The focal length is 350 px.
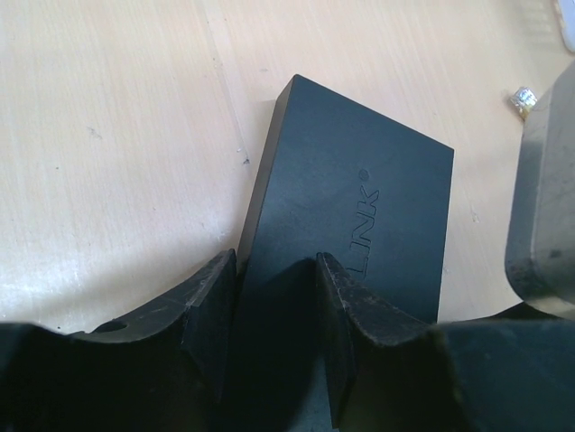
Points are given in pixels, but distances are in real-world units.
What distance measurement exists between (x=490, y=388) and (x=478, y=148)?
9.54 inches

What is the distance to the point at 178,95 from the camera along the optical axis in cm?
16.4

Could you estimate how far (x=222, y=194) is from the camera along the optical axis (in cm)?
16.3

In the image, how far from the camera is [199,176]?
0.16 metres

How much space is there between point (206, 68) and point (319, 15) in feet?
0.26

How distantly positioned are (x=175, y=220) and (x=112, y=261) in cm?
3.0

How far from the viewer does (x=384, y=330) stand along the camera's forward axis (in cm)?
6.9

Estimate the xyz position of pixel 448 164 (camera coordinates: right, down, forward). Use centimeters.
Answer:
(8.3, -2.7, 18.1)

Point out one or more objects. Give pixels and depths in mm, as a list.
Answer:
- black TP-LINK switch [360, 207]: 157 mm

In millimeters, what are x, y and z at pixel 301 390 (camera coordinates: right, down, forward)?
(6, 67, 135)

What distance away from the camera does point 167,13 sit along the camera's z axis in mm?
169

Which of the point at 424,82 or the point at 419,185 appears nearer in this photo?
the point at 419,185

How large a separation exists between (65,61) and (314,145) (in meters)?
0.11

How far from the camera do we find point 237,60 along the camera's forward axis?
17.9cm

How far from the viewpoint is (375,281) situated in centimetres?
15.4

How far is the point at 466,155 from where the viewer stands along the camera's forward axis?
231 millimetres

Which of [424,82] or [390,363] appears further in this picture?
[424,82]
